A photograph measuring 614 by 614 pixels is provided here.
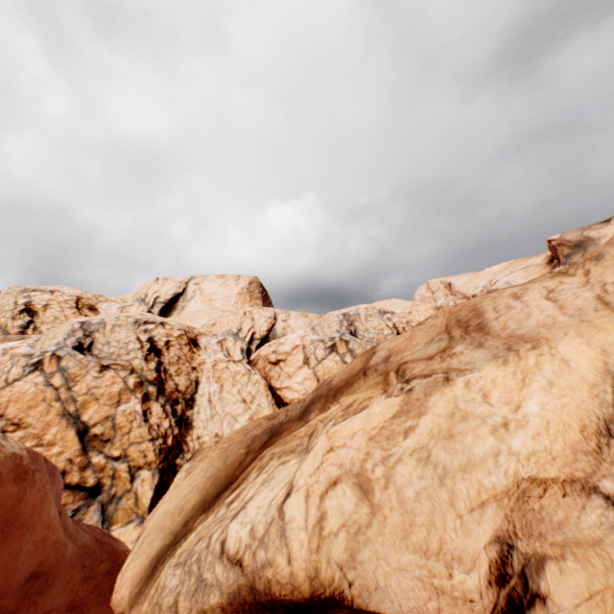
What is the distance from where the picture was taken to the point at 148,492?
2367 cm

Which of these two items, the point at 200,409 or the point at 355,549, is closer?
the point at 355,549

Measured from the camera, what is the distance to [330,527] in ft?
12.0

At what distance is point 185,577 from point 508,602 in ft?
16.1

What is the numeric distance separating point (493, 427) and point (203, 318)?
4258cm

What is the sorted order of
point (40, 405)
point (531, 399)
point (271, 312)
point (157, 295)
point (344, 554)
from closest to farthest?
point (344, 554), point (531, 399), point (40, 405), point (271, 312), point (157, 295)

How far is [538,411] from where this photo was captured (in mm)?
3992

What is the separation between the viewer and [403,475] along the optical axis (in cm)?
383

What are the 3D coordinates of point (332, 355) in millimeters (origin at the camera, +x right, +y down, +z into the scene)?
(3061, 5834, 36969)

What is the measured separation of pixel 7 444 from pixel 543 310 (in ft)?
43.5

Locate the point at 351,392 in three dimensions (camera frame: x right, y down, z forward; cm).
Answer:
(117, 226, 807)

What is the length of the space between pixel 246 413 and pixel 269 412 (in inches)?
101

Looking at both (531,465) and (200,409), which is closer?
(531,465)

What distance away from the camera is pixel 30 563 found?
6.96 meters

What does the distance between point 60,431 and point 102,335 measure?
8.31m

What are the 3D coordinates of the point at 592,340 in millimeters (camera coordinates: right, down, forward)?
(4547, 527, 4891)

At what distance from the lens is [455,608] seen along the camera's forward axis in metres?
3.29

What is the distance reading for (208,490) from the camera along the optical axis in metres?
6.94

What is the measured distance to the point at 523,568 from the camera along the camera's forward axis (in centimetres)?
358

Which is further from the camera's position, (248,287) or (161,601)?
(248,287)

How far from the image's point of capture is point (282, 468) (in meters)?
6.70

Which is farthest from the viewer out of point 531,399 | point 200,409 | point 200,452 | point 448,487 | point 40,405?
point 200,409

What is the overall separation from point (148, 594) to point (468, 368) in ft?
22.7
